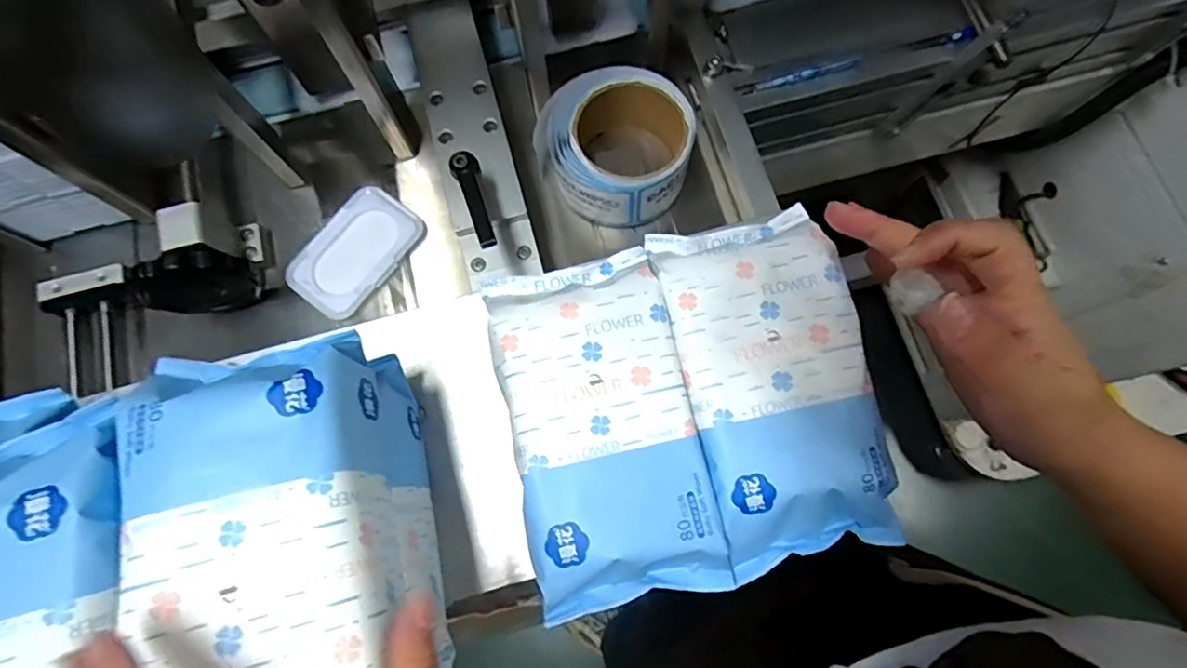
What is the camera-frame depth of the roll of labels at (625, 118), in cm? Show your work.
Opposite edges: (533, 138), (696, 138)
Actual size across the view ≈ 11.8 cm
Size in the image = 696 - 533 = 163 px
Focal length ≈ 600 px
Distance from the camera = focal length · actual size / size in the image = 600 · 11.8 / 163 = 43.4 cm
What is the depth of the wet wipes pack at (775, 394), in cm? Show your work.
Opposite edges: (739, 225), (826, 548)
Actual size across the view ≈ 18.4 cm
Size in the image = √((826 - 739)² + (548 - 225)²) = 335 px
Distance from the camera = focal length · actual size / size in the image = 600 · 18.4 / 335 = 33.0 cm
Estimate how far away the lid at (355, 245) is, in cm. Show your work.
Opposite edges: (401, 203), (308, 303)
Actual size across the view ≈ 10.2 cm
Size in the image = √((401 - 308)² + (303 - 203)²) = 137 px
Distance from the camera = focal length · actual size / size in the image = 600 · 10.2 / 137 = 44.7 cm
